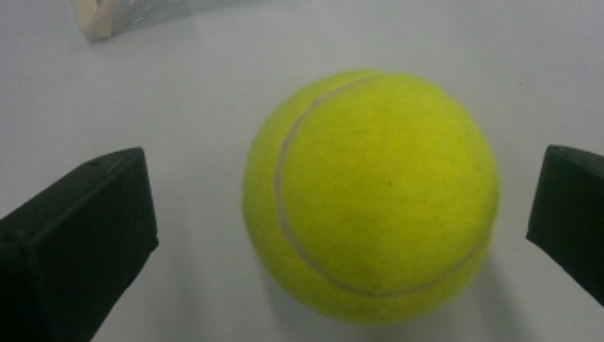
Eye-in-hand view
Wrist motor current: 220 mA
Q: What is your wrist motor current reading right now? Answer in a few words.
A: It reads 220 mA.
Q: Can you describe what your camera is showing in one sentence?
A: A yellow-green tennis ball sits on a pale surface between two dark gripper fingers, with part of a beige and clear object at the top left.
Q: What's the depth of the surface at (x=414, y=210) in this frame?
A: 74 mm
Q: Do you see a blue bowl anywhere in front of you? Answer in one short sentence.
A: No, there is no blue bowl in view.
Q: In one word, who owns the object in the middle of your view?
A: Unknown.
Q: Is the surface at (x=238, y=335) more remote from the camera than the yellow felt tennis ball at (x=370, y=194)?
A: yes
